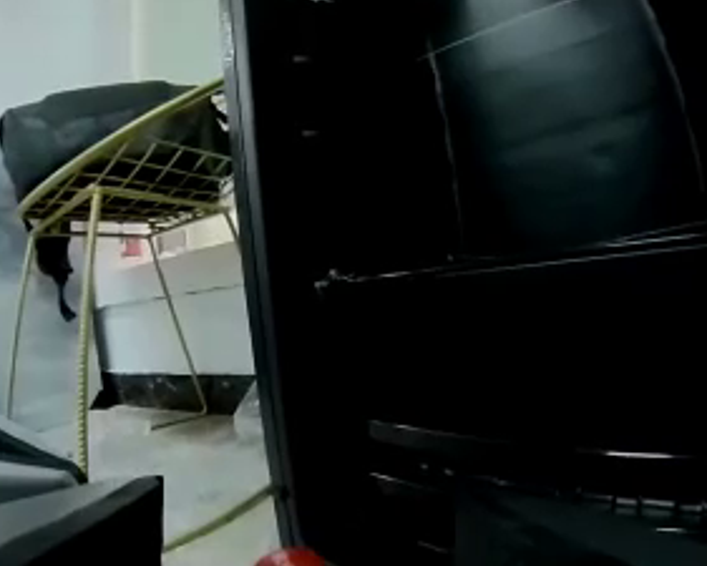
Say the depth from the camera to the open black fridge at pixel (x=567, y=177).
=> 40.5 cm
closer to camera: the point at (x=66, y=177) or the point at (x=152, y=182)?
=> The point at (x=66, y=177)
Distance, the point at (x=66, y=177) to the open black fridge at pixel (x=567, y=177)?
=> 58.6 cm
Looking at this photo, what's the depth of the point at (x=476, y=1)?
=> 43.5 cm
